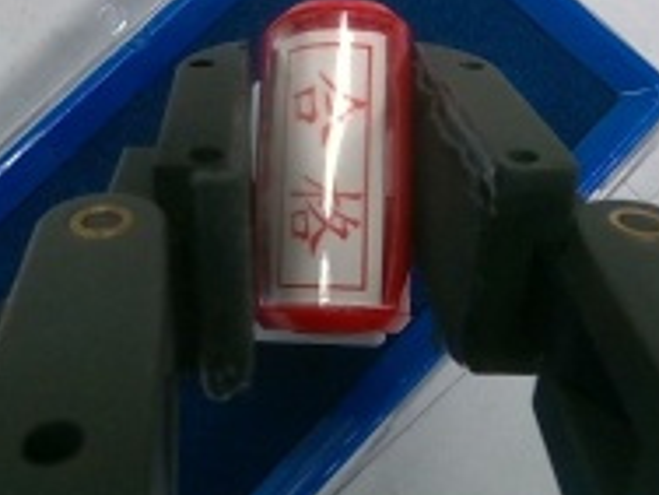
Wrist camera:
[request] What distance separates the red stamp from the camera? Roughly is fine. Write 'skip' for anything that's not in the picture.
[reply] Approximately 0.10 m.
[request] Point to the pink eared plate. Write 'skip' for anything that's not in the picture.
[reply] skip
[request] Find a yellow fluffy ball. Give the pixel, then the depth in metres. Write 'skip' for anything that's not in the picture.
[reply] skip
